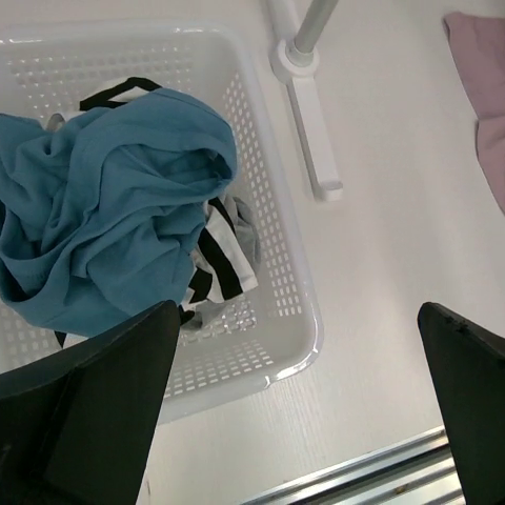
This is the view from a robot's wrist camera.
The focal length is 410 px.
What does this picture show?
It shows a plastic basket holding a bundle of blue cloth and some striped fabric on a pale floor, with dark gripper fingers in the foreground, a stand's foot nearby and a pinkish cloth at the right edge.
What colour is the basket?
The basket is white.
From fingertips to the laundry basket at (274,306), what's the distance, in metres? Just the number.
0.284
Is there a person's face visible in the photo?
No, there isn't.
